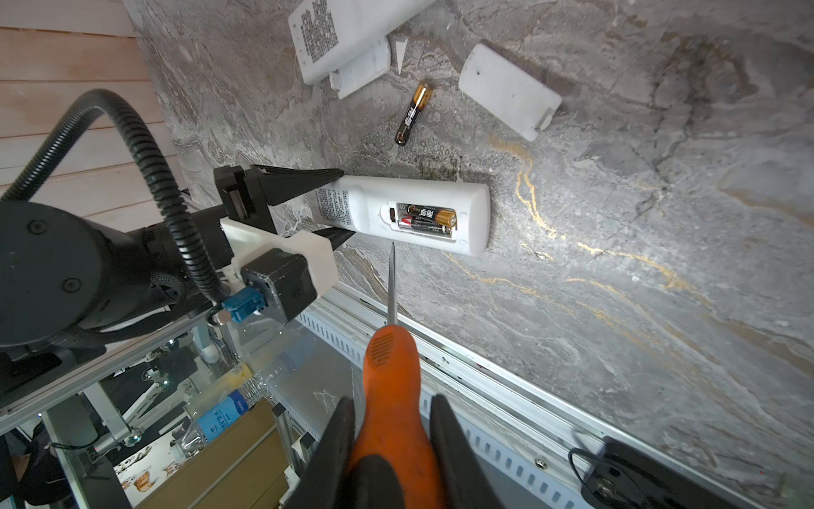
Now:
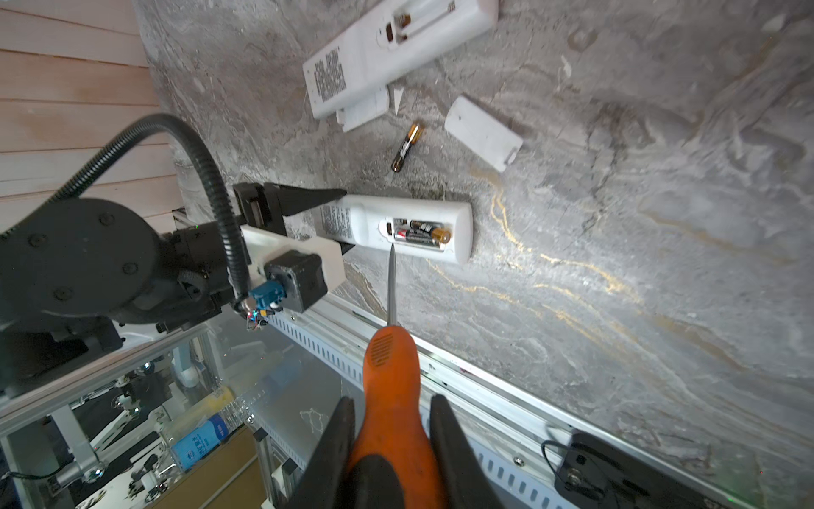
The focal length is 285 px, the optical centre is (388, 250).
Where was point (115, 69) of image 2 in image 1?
[103, 41]
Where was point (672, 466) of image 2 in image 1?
[729, 490]
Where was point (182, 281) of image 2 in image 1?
[159, 283]
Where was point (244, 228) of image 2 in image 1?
[224, 222]
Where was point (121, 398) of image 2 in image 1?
[150, 372]
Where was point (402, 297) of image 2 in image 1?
[412, 287]
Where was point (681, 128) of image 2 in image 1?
[801, 69]
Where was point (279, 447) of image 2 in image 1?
[297, 421]
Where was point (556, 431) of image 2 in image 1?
[586, 437]
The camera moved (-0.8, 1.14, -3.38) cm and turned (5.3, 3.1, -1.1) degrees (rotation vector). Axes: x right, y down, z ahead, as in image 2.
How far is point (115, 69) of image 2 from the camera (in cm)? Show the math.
Same point in image 1: (103, 41)
Lens distortion: small, but non-square pixels can throw off triangulation
Estimated depth: about 54.0 cm
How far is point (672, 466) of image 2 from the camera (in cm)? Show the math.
Same point in image 1: (729, 490)
Lens distortion: small, but non-square pixels can throw off triangulation
Estimated depth: about 20.9 cm
